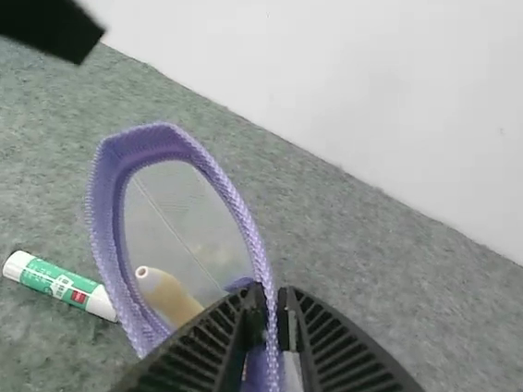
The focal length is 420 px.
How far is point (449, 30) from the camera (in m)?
0.377
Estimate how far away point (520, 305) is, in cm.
43.6
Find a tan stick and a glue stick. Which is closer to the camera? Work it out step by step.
Tan stick: pixel (167, 298), depth: about 15.8 cm
Glue stick: pixel (55, 284), depth: about 27.7 cm
Comparison: 15.8 < 27.7
Closer: tan stick
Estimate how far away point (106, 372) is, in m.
0.269
